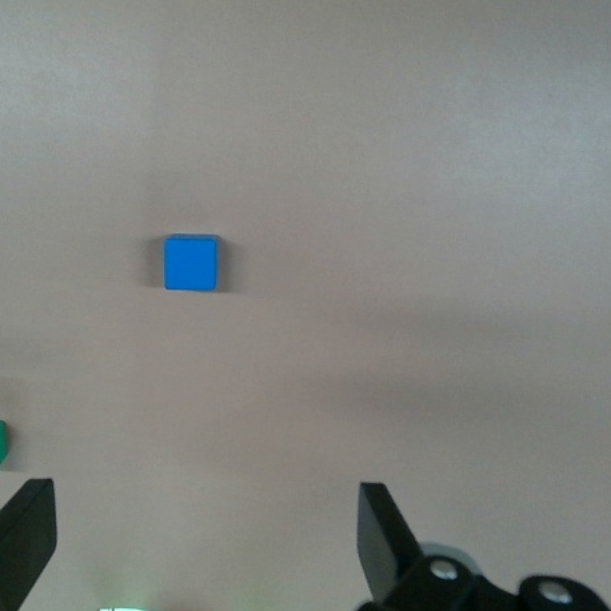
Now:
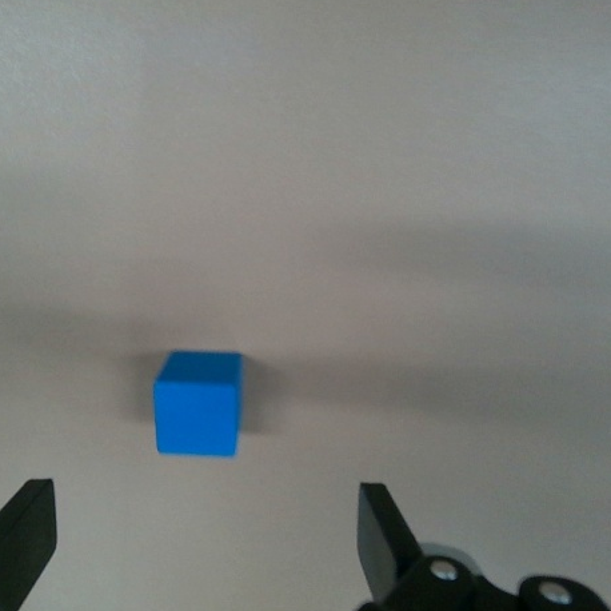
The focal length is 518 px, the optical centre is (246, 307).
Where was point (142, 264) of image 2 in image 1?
[153, 175]
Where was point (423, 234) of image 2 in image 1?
[325, 155]
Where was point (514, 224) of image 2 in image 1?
[378, 150]
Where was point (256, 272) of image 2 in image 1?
[225, 180]
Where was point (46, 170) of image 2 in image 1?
[95, 113]
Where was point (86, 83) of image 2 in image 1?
[123, 60]
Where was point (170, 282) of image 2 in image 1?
[171, 186]
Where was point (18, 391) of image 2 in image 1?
[65, 265]
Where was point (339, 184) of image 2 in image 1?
[275, 124]
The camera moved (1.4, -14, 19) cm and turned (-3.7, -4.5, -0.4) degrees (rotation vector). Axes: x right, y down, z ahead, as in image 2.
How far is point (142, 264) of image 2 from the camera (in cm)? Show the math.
Same point in image 1: (153, 175)
Lens distortion: small
Without the rotation = (153, 175) rotated by (3.7, 4.5, 0.4) degrees = (194, 140)
Disparity in y = 140 - 264 = -124 px
Pixels from centre = 140 - 307 = -167 px
Depth = (focal length · move down - pixels from centre · move ahead) / disparity = (518 · (-14) - (-167) · 19) / (-124) = (-7252 - (-3173)) / (-124) = -4079 / (-124) = 32.9 cm
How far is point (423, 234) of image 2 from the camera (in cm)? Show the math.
Same point in image 1: (325, 155)
Lens distortion: small
Without the rotation = (325, 155) rotated by (3.7, 4.5, 0.4) degrees = (371, 116)
Disparity in y = 116 - 234 = -118 px
Pixels from centre = 116 - 307 = -191 px
Depth = (focal length · move down - pixels from centre · move ahead) / disparity = (518 · (-14) - (-191) · 19) / (-118) = (-7252 - (-3629)) / (-118) = -3623 / (-118) = 30.7 cm
